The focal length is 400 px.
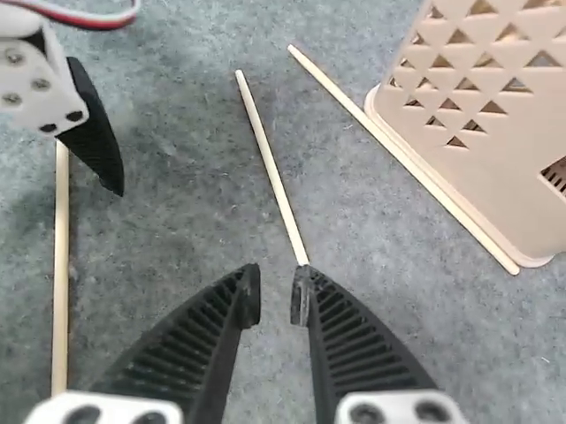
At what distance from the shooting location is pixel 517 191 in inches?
7.81

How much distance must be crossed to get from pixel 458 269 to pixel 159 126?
0.611 ft

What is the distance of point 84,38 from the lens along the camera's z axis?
238mm

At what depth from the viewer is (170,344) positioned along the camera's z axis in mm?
92

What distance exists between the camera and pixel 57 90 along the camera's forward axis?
0.13 m

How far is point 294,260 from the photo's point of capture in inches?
8.31

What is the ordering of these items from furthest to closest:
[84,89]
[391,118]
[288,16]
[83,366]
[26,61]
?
1. [288,16]
2. [391,118]
3. [83,366]
4. [84,89]
5. [26,61]

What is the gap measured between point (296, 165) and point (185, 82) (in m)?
0.08

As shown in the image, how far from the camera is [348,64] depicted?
263 millimetres

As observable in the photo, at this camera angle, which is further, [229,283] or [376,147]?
[376,147]

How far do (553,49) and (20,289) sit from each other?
0.24m

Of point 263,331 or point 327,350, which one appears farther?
point 263,331

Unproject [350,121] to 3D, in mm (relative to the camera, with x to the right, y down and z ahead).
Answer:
(36, -57, 248)

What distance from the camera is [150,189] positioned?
21.3 centimetres

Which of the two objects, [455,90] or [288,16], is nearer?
[455,90]

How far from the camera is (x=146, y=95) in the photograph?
23.2cm

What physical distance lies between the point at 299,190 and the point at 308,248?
34 mm

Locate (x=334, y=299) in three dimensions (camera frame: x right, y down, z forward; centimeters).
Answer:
(1.3, 2.6, 12.0)

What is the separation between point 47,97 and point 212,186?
0.322ft

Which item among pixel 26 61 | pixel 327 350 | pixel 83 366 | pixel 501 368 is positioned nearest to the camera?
pixel 327 350

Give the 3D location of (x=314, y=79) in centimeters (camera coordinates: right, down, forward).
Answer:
(1.4, -8.4, 25.4)

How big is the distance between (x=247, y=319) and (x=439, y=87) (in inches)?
5.78

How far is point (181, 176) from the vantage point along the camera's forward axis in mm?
218
